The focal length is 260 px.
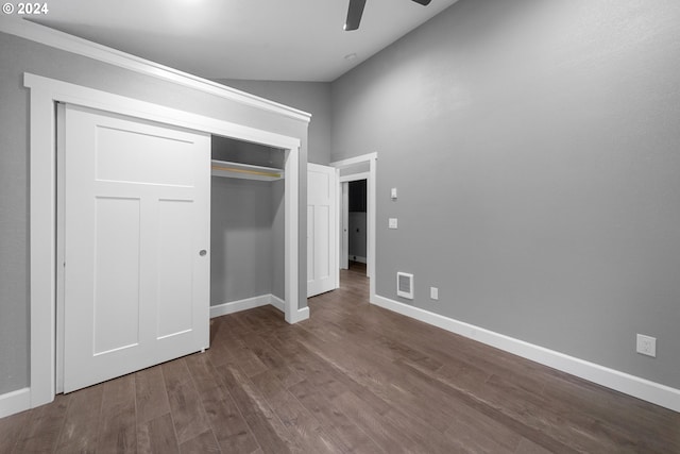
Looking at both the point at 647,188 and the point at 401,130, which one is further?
the point at 401,130

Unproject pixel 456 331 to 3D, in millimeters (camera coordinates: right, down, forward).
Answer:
(1263, 1130, 2820)

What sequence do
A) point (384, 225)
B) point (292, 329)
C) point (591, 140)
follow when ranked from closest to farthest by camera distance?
point (591, 140)
point (292, 329)
point (384, 225)

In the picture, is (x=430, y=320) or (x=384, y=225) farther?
(x=384, y=225)

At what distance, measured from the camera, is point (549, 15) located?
2.18 metres

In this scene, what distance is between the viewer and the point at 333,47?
3.26 metres

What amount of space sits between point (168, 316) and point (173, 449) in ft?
3.63

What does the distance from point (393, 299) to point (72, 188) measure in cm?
331

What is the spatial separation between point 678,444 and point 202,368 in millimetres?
3079

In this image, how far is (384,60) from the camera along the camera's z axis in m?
3.54

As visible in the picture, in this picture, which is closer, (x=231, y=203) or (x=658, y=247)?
(x=658, y=247)

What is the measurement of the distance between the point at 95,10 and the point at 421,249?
368cm

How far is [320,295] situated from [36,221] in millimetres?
3177

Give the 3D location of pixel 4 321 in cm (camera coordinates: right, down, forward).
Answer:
(-207, 58, 160)

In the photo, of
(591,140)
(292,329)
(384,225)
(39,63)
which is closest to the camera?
(39,63)

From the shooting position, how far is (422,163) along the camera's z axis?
3131mm

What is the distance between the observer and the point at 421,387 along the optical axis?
1911 millimetres

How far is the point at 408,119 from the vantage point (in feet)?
10.7

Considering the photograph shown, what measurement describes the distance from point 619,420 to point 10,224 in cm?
396

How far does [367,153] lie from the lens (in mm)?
3787

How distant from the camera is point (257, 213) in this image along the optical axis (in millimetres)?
3508

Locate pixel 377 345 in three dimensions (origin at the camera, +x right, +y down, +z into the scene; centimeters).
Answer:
(37, 116, 255)

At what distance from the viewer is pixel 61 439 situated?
1.43 m
